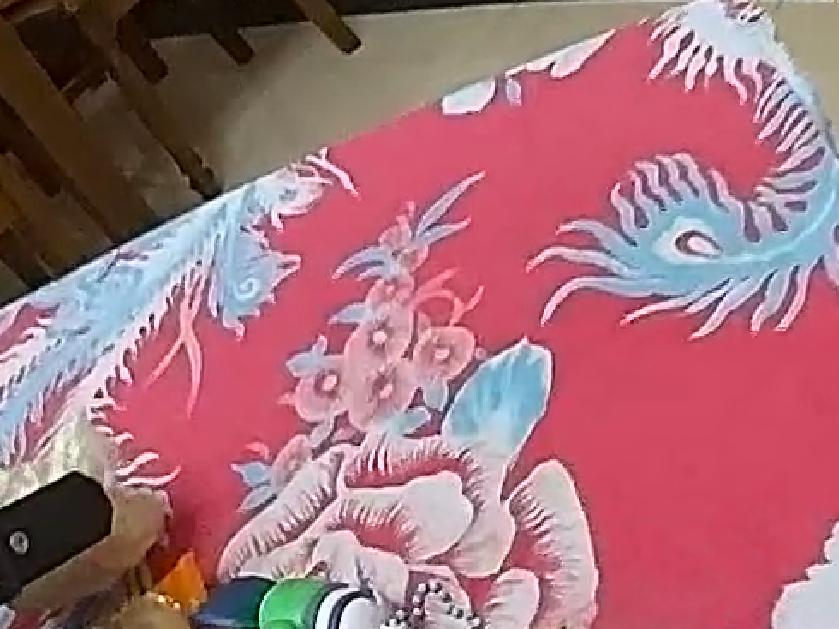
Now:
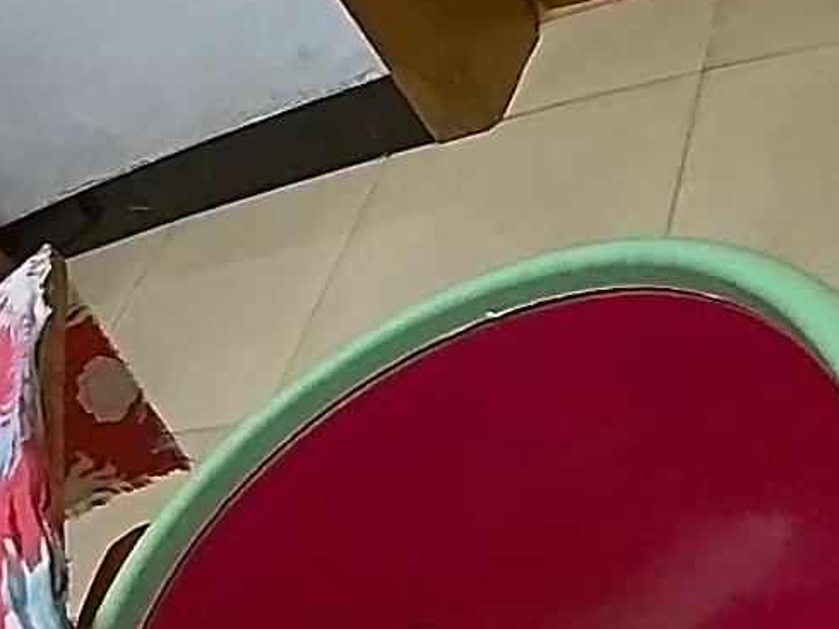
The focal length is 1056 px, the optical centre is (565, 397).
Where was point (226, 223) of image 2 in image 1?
[580, 22]
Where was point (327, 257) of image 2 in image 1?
hidden
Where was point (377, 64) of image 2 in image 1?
out of view
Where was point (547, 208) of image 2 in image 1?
out of view
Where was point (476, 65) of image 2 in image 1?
out of view
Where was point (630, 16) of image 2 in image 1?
out of view
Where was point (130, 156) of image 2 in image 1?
out of view
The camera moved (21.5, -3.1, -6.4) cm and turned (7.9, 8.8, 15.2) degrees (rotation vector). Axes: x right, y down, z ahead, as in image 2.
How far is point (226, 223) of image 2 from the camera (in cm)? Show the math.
Match in image 1: (580, 22)
Lens distortion: too large to triangulate
Estimated depth: about 165.2 cm
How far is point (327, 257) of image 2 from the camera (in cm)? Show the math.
Match in image 1: hidden, so can't triangulate
Estimated depth: about 143.5 cm
